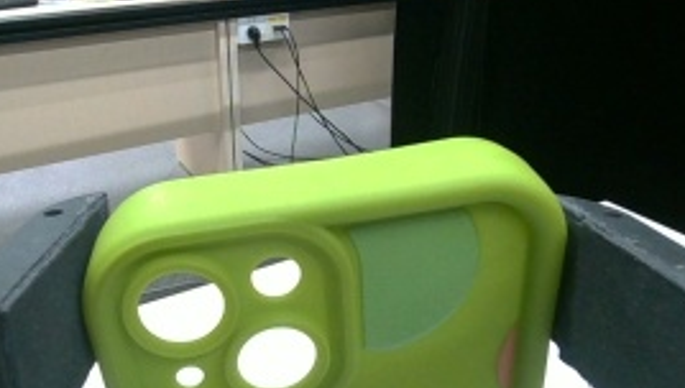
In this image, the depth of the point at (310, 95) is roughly 1.86 meters.
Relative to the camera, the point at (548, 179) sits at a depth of 1.44 meters.
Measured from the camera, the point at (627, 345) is 0.08 meters away.
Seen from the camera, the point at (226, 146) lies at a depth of 1.80 meters.
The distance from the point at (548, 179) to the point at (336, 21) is 0.82 meters.
